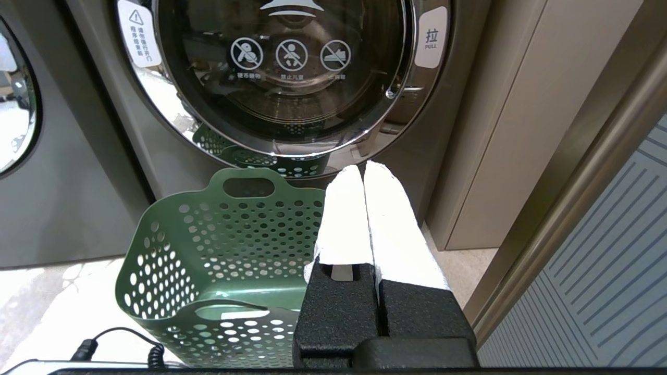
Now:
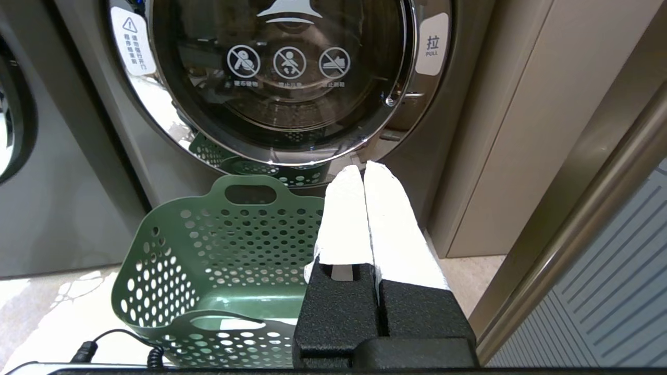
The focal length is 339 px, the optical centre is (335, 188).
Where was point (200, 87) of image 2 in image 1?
[205, 79]
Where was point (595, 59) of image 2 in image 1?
[590, 53]
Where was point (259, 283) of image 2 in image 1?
[257, 276]
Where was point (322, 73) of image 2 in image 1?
[323, 65]
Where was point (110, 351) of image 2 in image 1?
[115, 339]
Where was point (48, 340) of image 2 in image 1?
[54, 329]
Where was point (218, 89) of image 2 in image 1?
[222, 81]
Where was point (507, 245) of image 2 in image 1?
[501, 236]
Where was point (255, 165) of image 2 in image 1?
[257, 156]
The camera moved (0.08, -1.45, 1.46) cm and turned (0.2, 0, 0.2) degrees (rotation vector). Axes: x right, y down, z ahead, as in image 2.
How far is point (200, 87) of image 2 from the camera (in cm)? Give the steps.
Match in image 1: (205, 79)
Lens distortion: small
Without the rotation = (205, 79) rotated by (-0.2, 0, -0.2) degrees = (205, 81)
Disparity in y = 81 - 87 = -6 px, too small to triangulate
Depth ~ 56.9 cm
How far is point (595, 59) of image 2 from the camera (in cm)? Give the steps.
Match in image 1: (590, 53)
Lens distortion: small
Without the rotation = (590, 53) rotated by (-0.2, 0, -0.2) degrees = (589, 53)
Disparity in x = 589 - 595 = -6 px, too small to triangulate
Depth ~ 57.1 cm
